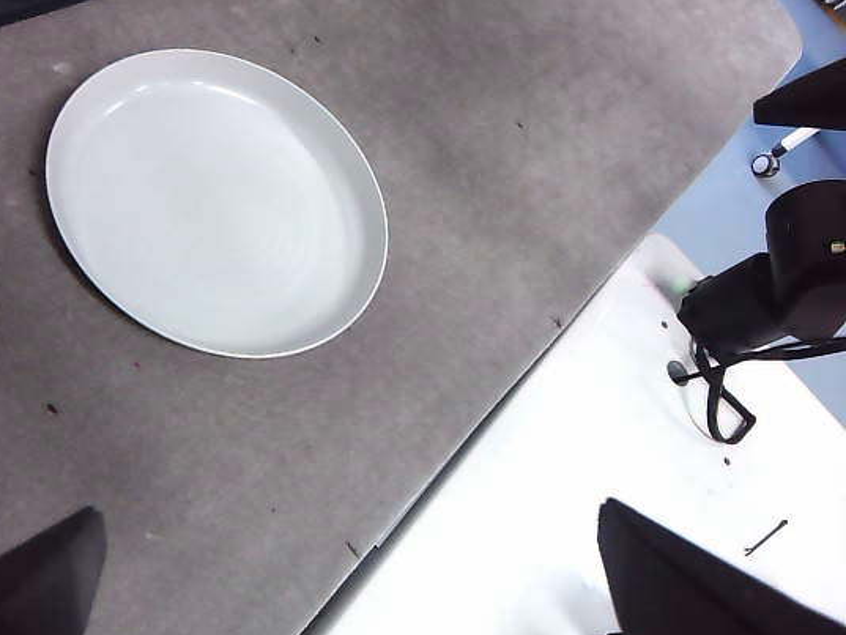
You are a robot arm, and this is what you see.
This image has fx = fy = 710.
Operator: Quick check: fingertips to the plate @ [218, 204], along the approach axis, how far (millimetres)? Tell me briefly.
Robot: Approximately 295 millimeters.
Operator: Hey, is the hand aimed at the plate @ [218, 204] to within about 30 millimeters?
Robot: No
